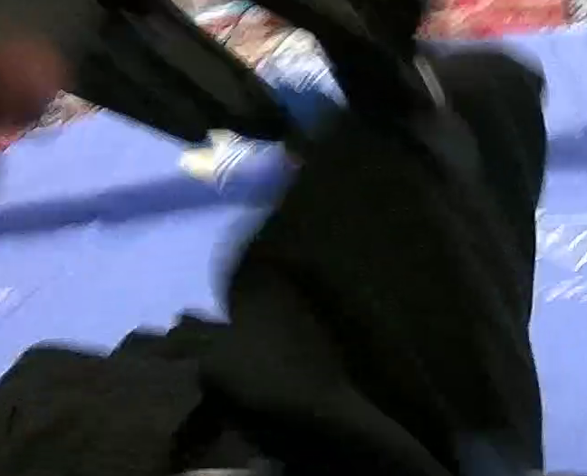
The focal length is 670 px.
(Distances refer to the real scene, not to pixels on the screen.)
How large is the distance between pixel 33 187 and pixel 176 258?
342 mm

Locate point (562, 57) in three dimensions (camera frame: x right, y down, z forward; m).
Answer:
(0.288, -0.203, 0.681)

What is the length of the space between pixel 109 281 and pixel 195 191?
0.158 meters

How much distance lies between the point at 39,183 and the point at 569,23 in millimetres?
746

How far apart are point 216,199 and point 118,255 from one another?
122 mm

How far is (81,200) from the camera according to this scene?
791 mm

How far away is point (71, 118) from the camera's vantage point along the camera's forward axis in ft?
3.260

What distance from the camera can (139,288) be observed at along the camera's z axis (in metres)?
0.589

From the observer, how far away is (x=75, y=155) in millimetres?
882

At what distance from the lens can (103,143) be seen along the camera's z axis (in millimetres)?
866

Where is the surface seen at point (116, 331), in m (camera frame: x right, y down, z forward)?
(-0.140, 0.071, 0.517)

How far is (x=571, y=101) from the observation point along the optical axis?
24.58 inches

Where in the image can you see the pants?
(401, 285)

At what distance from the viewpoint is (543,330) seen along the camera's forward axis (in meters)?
0.378

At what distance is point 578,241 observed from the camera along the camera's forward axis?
484 millimetres
